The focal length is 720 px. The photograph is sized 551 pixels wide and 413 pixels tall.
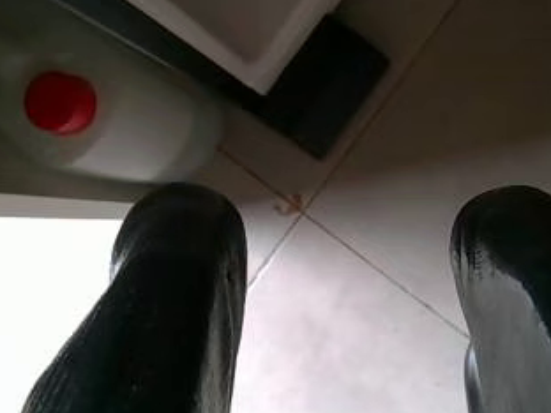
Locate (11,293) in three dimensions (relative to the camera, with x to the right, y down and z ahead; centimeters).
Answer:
(-27.4, 9.1, 75.6)

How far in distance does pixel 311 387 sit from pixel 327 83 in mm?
277

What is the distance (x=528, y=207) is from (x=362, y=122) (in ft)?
1.852

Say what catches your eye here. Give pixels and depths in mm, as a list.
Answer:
- red cap (60, 97): 459 mm

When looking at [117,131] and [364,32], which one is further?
[364,32]

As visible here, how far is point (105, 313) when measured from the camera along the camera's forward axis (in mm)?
71

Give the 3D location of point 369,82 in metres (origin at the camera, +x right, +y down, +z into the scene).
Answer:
(0.084, -0.110, 0.626)

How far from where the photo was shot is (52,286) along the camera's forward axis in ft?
2.421

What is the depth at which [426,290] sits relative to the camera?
0.635m

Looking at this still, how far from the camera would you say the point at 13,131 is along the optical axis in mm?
465

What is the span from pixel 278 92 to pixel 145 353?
1.868 feet

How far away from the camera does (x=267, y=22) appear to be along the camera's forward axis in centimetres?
57.3

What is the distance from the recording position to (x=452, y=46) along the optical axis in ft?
2.046

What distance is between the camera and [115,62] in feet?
1.579

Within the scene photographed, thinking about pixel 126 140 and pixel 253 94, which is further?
pixel 253 94

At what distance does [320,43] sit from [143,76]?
0.579 feet

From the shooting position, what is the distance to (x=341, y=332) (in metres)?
0.655
